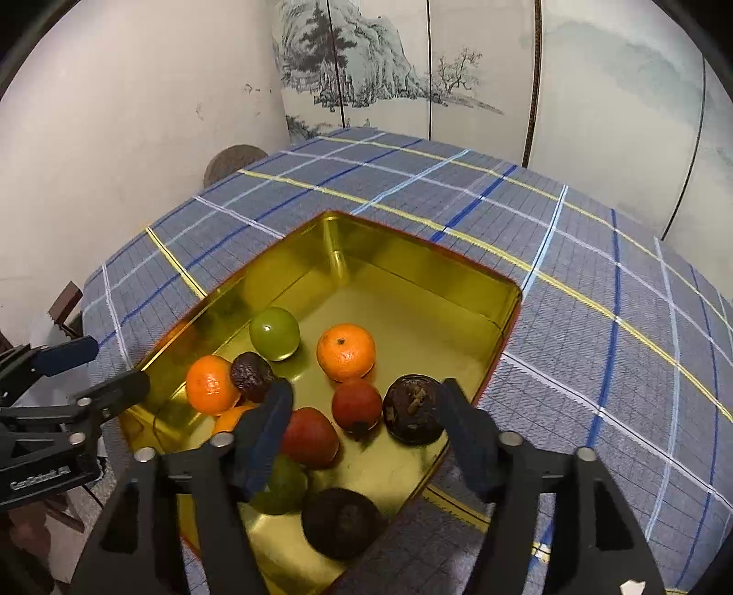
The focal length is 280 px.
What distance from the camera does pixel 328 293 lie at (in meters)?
0.235

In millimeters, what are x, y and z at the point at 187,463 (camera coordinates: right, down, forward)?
(-53, 46, 63)

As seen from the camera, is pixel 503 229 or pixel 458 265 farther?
pixel 503 229

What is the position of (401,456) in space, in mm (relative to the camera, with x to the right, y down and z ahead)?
(21, 85, 149)

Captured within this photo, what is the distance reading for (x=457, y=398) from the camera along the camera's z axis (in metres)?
0.094

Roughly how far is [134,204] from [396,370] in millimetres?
1664

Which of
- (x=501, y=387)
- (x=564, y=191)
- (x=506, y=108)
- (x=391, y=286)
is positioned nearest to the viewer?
(x=501, y=387)

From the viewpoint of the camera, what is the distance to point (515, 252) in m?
0.259

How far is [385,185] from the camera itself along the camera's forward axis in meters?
0.365

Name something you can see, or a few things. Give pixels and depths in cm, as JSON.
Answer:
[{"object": "gold metal tray", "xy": [412, 256], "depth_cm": 21.3}, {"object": "green fruit", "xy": [274, 333], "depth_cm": 17.5}]

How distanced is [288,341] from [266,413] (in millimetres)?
96

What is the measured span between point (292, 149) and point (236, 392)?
1.823 ft

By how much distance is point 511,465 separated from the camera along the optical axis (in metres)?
0.060

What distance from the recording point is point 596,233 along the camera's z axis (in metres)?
0.283

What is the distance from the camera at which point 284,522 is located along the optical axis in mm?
124

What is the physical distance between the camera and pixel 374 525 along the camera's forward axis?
4.25 inches

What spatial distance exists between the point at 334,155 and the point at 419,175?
7.33 inches

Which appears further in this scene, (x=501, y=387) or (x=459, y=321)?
(x=459, y=321)
